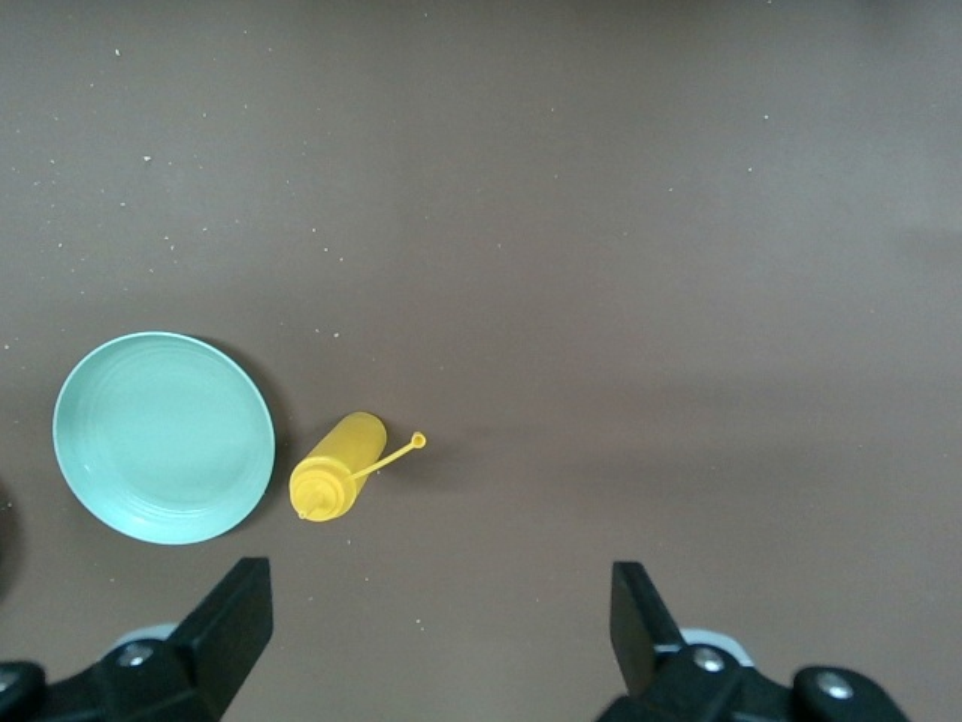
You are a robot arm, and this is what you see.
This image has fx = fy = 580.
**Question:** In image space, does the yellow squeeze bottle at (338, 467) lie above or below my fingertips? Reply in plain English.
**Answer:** The yellow squeeze bottle at (338, 467) appears above the fingertips in the photo.

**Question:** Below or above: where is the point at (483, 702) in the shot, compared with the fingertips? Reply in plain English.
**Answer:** The point at (483, 702) appears below the fingertips in the shot.

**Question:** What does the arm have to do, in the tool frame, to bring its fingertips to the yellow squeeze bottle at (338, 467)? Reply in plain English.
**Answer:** Shift 9.1 cm left, 4.2 cm down and 24.7 cm forward.

